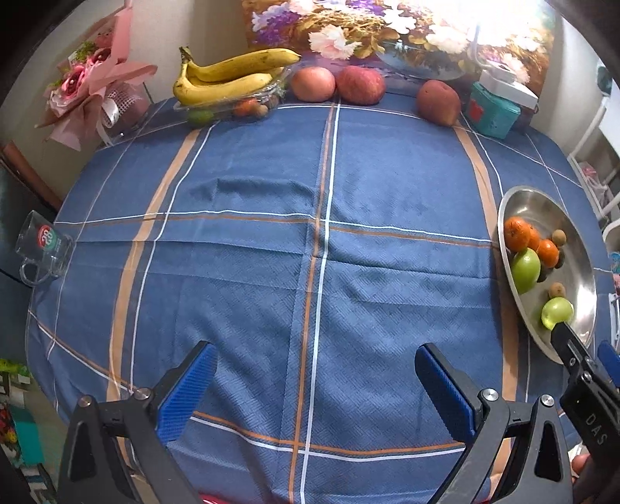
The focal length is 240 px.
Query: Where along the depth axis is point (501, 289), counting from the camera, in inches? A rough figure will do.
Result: Its depth is about 8in.
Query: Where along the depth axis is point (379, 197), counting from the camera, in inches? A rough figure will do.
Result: Its depth is about 10in.
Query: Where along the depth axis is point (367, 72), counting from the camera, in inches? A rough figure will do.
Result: Its depth is about 11in.
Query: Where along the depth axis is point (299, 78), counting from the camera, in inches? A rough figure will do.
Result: Its depth is about 11in.
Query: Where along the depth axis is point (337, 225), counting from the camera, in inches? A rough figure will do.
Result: Its depth is about 9in.
